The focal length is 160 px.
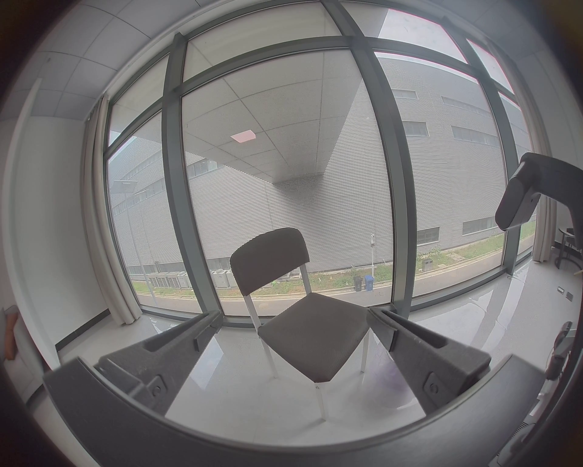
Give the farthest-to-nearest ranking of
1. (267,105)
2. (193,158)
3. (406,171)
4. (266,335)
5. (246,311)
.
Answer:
(246,311), (193,158), (267,105), (406,171), (266,335)

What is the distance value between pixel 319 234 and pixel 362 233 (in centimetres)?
28.1

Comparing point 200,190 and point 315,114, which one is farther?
point 200,190

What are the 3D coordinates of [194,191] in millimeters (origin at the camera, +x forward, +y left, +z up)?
(1064, 735, 331)

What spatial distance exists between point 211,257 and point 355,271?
1.092m

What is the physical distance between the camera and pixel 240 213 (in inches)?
41.24

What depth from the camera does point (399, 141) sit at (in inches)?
26.46

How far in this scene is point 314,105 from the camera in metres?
0.794

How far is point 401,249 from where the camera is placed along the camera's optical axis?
0.852 metres

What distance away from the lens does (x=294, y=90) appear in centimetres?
79.9

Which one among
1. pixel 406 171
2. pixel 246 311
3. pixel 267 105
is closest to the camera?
pixel 406 171

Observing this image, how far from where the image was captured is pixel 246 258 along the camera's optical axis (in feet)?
1.964

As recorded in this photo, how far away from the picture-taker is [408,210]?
2.433ft

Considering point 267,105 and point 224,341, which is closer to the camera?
point 267,105

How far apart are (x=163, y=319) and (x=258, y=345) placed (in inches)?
47.82

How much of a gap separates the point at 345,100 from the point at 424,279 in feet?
4.520

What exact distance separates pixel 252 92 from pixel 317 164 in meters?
0.690

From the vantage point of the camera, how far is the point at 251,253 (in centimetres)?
61.0

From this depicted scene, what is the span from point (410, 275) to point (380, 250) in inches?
9.92

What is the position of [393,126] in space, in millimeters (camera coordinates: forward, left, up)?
(659, -557, 594)

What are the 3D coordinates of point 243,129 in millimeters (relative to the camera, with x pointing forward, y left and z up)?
(896, 311, 691)

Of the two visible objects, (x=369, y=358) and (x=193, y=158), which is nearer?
(x=369, y=358)

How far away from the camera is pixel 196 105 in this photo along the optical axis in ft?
2.932
